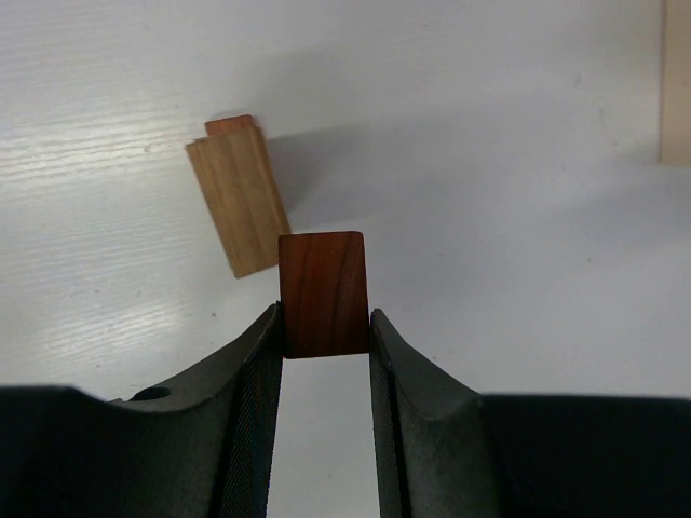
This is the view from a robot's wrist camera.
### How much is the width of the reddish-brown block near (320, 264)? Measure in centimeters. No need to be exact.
3

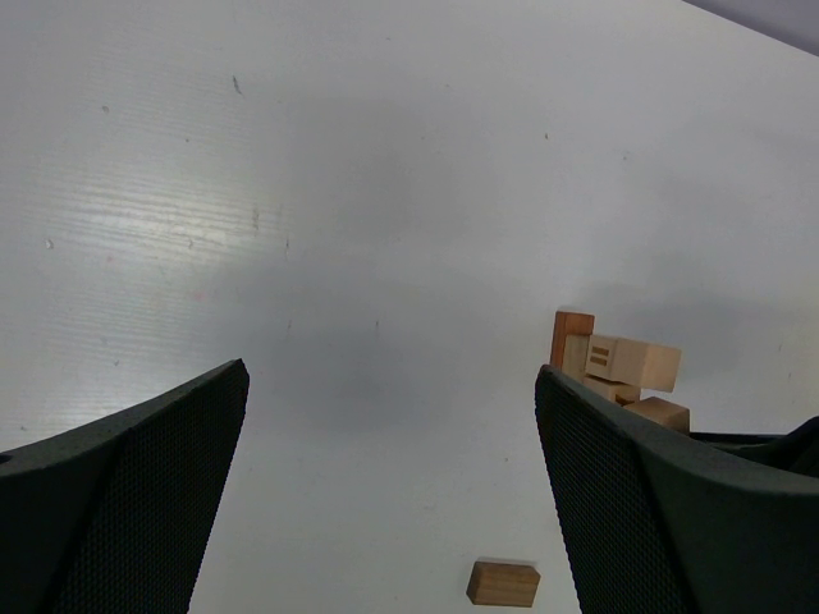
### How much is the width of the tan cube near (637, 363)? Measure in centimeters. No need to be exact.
3

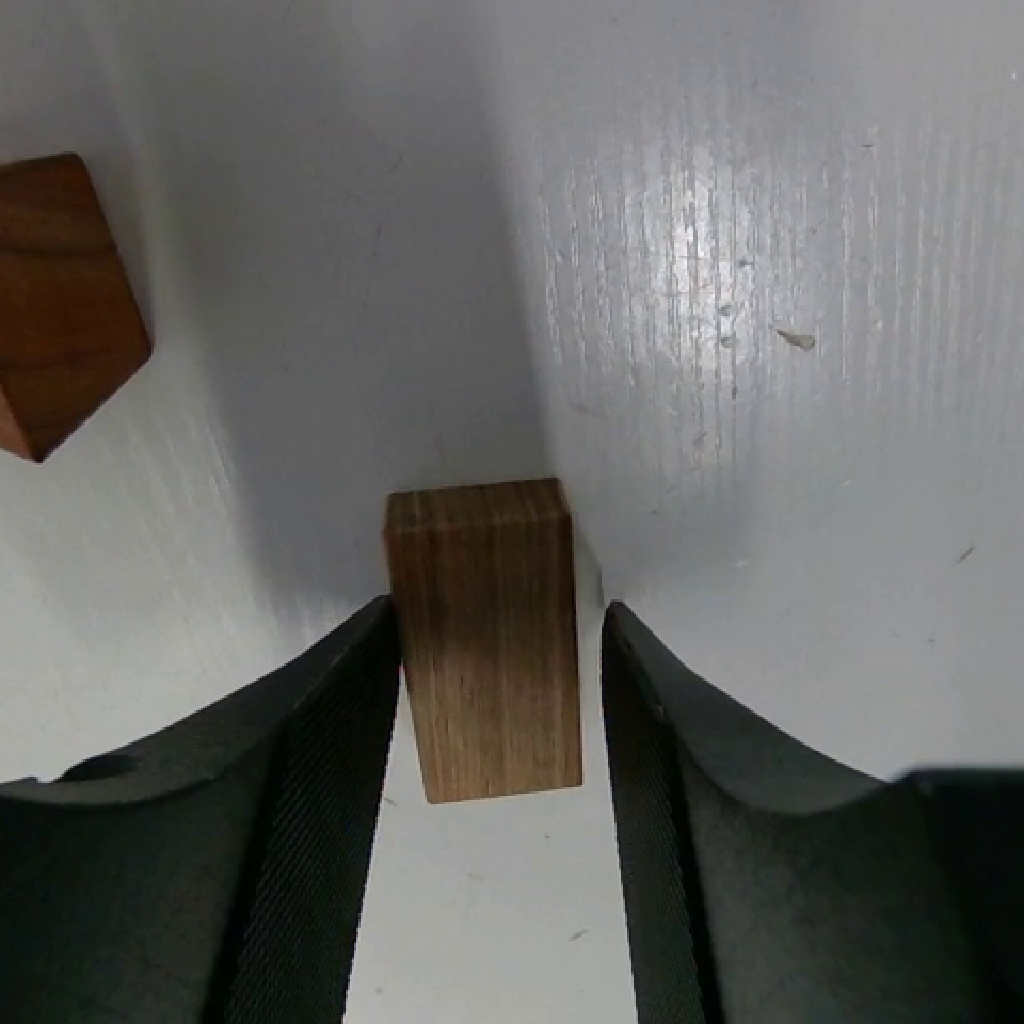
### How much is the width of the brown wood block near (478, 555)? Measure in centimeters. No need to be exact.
3

